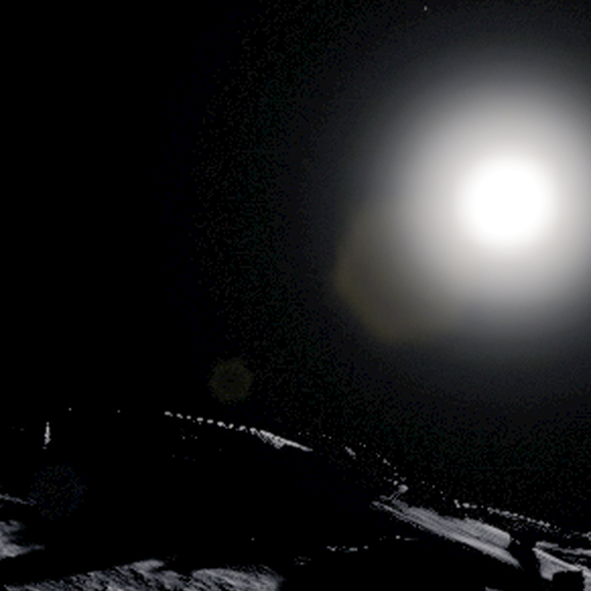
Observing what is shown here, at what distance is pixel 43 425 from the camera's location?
11944mm

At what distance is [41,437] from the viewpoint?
11899mm

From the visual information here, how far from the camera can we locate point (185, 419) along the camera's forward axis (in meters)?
21.4

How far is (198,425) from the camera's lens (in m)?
20.9

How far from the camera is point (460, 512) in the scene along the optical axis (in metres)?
23.0

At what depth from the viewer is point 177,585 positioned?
7.28 m

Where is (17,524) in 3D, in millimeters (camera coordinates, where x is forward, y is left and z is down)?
(7850, 3732, 3099)

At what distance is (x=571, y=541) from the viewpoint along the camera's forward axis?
3712 cm

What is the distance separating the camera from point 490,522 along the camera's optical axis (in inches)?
2257

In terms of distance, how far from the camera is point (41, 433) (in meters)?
11.9
